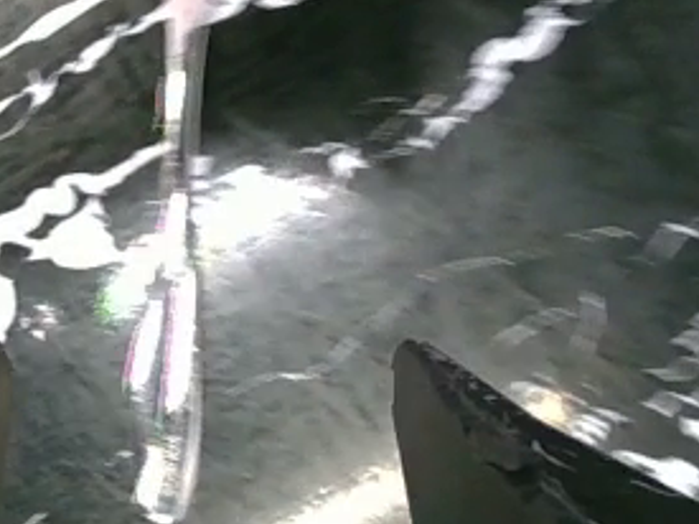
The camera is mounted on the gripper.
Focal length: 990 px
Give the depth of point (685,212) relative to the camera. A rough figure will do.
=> approx. 9 in
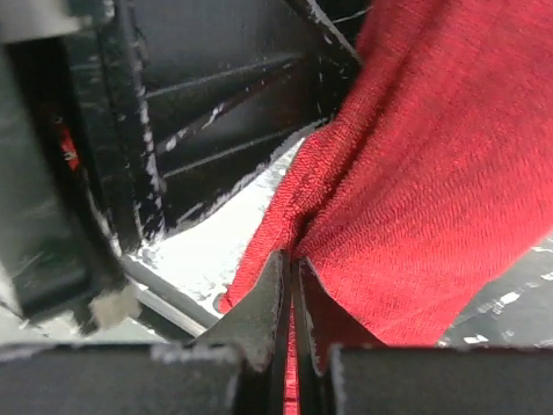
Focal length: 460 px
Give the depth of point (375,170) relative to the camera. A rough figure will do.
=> approx. 5 in
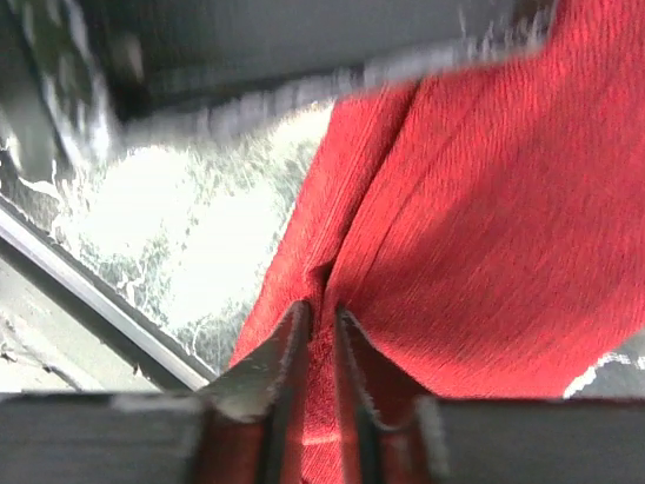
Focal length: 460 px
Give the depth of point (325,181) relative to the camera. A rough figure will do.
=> approx. 5 in
